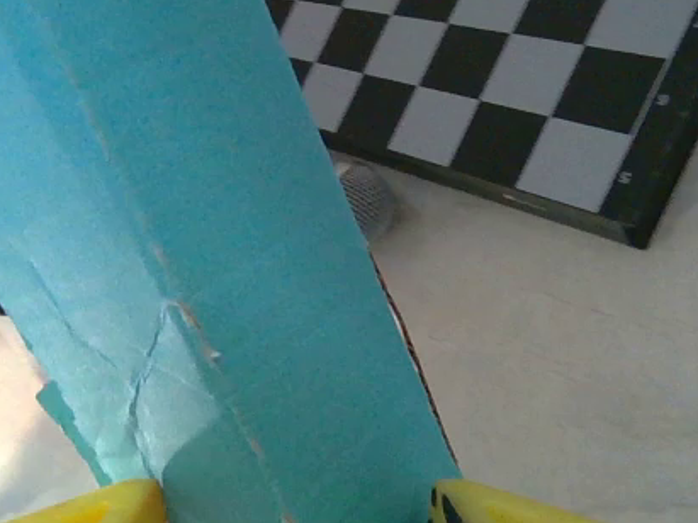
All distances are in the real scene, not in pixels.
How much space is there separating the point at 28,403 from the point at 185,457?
525 mm

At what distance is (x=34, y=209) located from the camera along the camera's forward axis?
8.1 centimetres

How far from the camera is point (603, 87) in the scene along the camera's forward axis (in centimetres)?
33.3

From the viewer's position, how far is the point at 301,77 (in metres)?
0.429

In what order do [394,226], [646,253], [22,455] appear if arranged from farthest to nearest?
[22,455], [394,226], [646,253]

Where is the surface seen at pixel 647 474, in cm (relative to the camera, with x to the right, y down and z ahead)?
(13.6, 9.8, 31.7)

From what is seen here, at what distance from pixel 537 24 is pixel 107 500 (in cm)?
34.2

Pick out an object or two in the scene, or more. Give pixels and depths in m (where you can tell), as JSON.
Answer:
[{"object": "small mesh ball", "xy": [369, 199]}, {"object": "checkerboard", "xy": [547, 7], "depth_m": 0.358}]

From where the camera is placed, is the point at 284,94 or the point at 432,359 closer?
the point at 284,94

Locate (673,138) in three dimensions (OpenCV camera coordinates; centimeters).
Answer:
(14.4, -5.5, 31.2)

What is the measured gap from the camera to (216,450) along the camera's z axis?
81 mm

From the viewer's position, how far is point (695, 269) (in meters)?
0.331

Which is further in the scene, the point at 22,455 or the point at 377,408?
the point at 22,455

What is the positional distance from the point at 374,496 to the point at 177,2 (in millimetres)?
68

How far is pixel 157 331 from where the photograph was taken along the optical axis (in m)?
0.077

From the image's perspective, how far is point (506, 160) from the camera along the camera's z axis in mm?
347

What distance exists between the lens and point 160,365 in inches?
3.13
